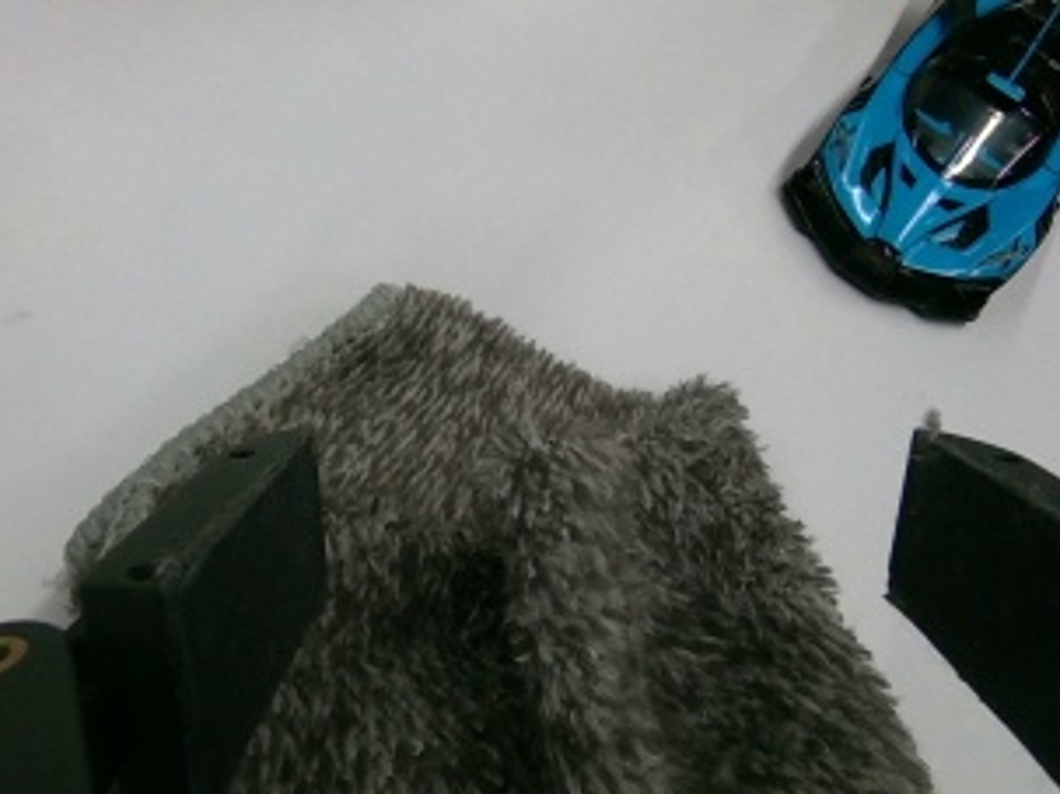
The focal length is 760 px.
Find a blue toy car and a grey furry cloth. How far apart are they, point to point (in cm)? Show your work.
Blue toy car: at (921, 197), depth ≈ 20.9 cm
Grey furry cloth: at (582, 673), depth ≈ 9.2 cm
Gap across the image ≈ 13.6 cm
Depth gap = 20.9 − 9.2 = 11.7 cm
Straight-line distance = √(gap across the image² + depth gap²) = √(13.6² + 11.7²) = 17.9 cm
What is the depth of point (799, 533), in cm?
12.8
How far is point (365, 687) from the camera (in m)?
0.11
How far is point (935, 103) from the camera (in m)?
0.22
